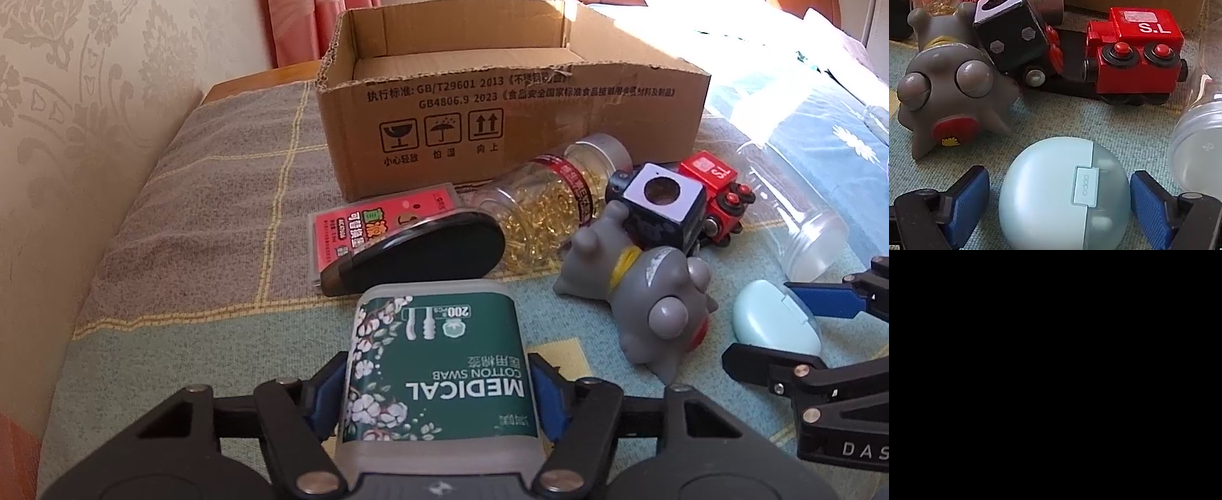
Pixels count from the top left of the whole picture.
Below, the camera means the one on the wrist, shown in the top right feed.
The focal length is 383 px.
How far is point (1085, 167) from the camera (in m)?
0.134
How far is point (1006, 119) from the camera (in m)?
0.177
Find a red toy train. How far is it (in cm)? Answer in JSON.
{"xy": [1132, 55], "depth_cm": 17.9}
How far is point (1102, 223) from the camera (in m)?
0.121
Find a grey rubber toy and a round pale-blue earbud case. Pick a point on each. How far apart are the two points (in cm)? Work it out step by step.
Grey rubber toy: at (956, 96), depth ≈ 16.2 cm
Round pale-blue earbud case: at (1066, 201), depth ≈ 12.4 cm
Difference in the image plane ≈ 5.8 cm
Depth difference = 16.2 − 12.4 = 3.8 cm
Straight-line distance = √(difference in the image plane² + depth difference²) = √(5.8² + 3.8²) = 6.9 cm
